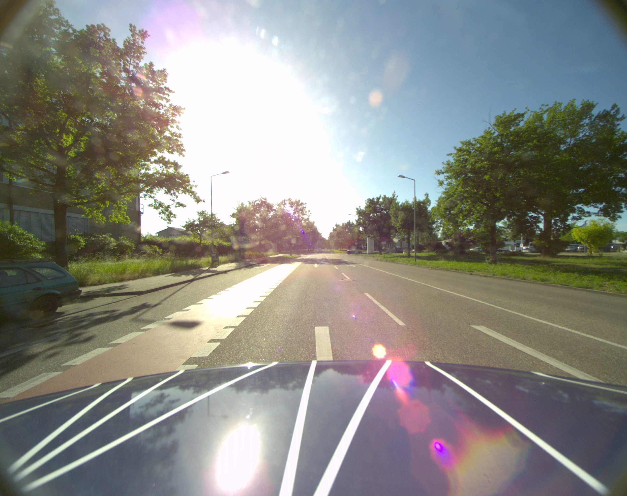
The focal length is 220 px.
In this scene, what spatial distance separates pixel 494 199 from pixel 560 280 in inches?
289

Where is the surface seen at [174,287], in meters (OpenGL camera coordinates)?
(-6.53, -1.72, -10.25)

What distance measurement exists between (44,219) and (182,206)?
39.9 feet

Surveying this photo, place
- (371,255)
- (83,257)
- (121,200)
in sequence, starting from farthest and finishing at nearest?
(371,255) > (83,257) > (121,200)

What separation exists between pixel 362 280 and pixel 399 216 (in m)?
17.6

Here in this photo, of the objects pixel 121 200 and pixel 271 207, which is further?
pixel 271 207

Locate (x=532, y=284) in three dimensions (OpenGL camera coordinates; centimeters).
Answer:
(978, -153, -990)

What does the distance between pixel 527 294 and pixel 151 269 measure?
18.7m

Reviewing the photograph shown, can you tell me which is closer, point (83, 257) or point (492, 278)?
point (492, 278)

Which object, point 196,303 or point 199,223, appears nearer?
point 196,303

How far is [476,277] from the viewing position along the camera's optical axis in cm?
1298

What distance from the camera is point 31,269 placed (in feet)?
18.0

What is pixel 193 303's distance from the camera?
730 centimetres

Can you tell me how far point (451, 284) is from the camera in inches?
398

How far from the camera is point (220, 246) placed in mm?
33081

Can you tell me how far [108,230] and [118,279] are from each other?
49.6ft

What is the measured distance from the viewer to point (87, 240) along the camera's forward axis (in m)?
16.6

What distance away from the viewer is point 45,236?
16.5 meters

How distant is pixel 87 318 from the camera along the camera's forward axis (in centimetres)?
602

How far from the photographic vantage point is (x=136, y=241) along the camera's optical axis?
81.4 ft

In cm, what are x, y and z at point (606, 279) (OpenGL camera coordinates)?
(1227, -120, -925)

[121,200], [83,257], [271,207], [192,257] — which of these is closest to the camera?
[121,200]

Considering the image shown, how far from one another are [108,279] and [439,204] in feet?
66.3
